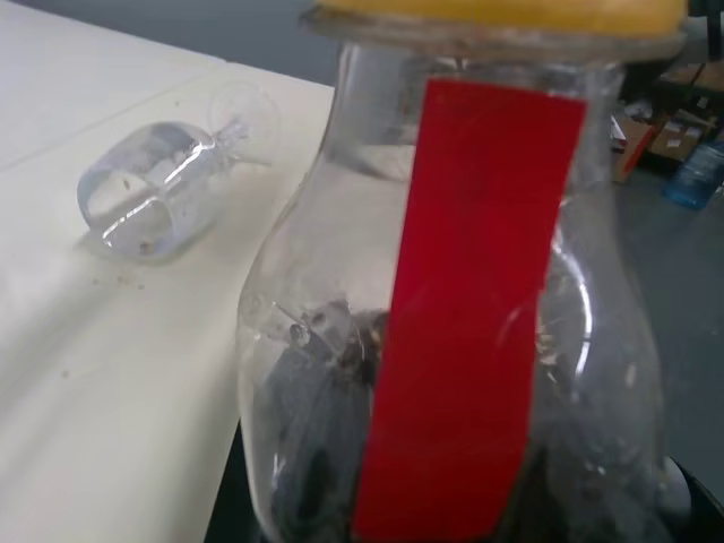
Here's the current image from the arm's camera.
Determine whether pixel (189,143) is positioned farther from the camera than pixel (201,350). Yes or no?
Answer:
Yes.
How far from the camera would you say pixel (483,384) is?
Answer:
11 cm.
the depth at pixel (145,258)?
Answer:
26 cm.
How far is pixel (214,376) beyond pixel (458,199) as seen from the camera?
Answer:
10 cm.
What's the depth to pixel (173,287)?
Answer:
25 cm.
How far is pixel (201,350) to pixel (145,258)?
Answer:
8 cm.
